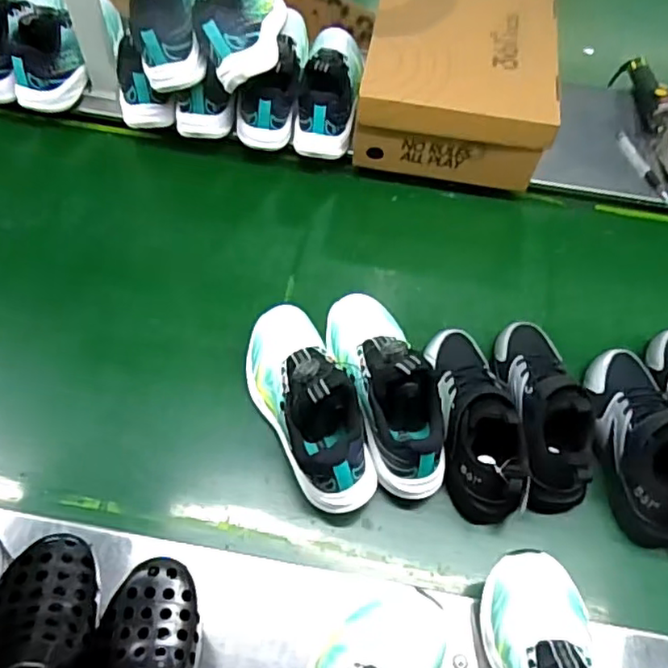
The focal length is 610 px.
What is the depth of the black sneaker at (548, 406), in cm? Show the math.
Opposite edges: (521, 321), (568, 511)
Physical span across the view ≈ 21.2 cm
Span in the image = √((568 − 521)² + (511 − 321)²) = 196 px
Depth = focal length × physical span / span in the image = 610 × 21.2 / 196 = 66.0 cm
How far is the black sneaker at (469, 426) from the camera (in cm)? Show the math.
Opposite edges: (461, 329), (493, 524)
Physical span across the view ≈ 21.1 cm
Span in the image = √((493 − 461)² + (524 − 329)²) = 198 px
Depth = focal length × physical span / span in the image = 610 × 21.1 / 198 = 65.0 cm
